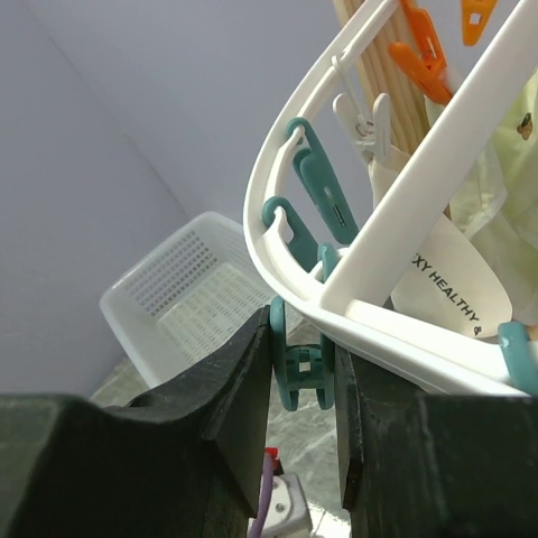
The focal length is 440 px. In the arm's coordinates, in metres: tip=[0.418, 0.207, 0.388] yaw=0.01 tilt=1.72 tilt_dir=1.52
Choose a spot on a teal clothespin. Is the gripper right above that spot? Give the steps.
Teal clothespin: pixel (304, 247)
Spot straight below the gripper: (303, 321)
Gap right in the picture ~ 0.004 m
Gap up in the picture ~ 0.027 m
Picture right, in the arm's axes = (cos(yaw), sin(yaw)) = (cos(0.01), sin(0.01)) = (1.000, 0.010)
Picture up, in the arm's axes = (-sin(yaw), cos(yaw)) = (-0.010, 1.000)
Move = gap right * picture right + gap up * picture up = 0.004 * (1.000, 0.010) + 0.027 * (-0.010, 1.000) = (0.004, 0.027) m
Target = tip + move = (0.418, 0.207) + (0.004, 0.027) = (0.422, 0.234) m
Distance to move = sqrt(0.004**2 + 0.027**2) = 0.027 m
Lined up (within 0.02 m)? 0.027 >= 0.02, so no
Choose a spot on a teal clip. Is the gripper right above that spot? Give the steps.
Teal clip: pixel (312, 165)
Spot straight below the gripper: (303, 321)
Gap right in the picture ~ 0.007 m
Gap up in the picture ~ 0.084 m
Picture right, in the arm's axes = (cos(yaw), sin(yaw)) = (cos(0.01), sin(0.01)) = (1.000, 0.010)
Picture up, in the arm's axes = (-sin(yaw), cos(yaw)) = (-0.010, 1.000)
Move = gap right * picture right + gap up * picture up = 0.007 * (1.000, 0.010) + 0.084 * (-0.010, 1.000) = (0.006, 0.084) m
Target = tip + move = (0.418, 0.207) + (0.006, 0.084) = (0.424, 0.291) m
Distance to move = sqrt(0.006**2 + 0.084**2) = 0.084 m
Lined up (within 0.02 m)? 0.084 >= 0.02, so no
